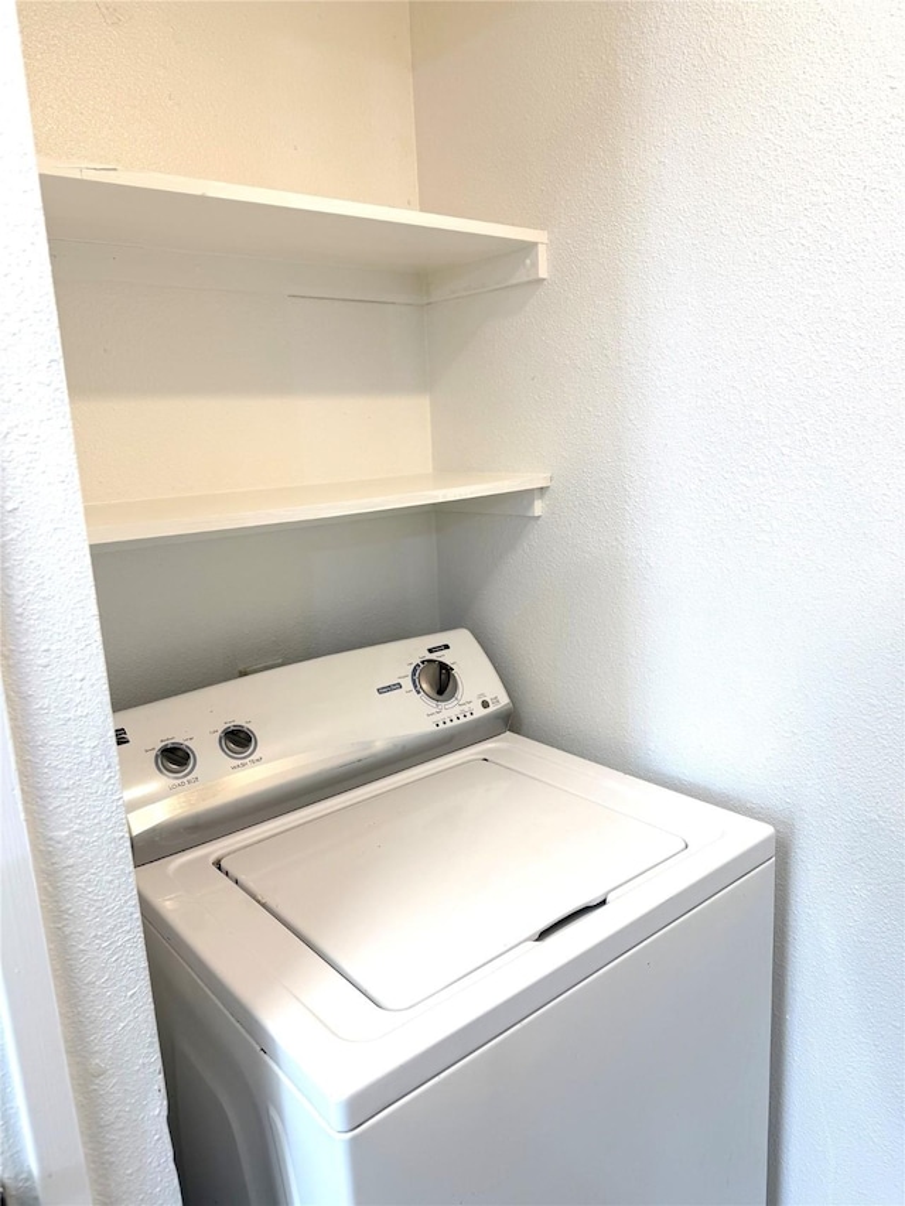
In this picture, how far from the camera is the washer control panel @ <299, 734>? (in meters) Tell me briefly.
The distance from the camera to the washer control panel @ <299, 734> is 1.73 m.
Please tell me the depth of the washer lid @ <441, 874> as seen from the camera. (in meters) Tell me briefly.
The estimated depth of the washer lid @ <441, 874> from the camera is 1.49 m.
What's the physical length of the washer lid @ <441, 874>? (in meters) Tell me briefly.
The actual length of the washer lid @ <441, 874> is close to 0.58 m.
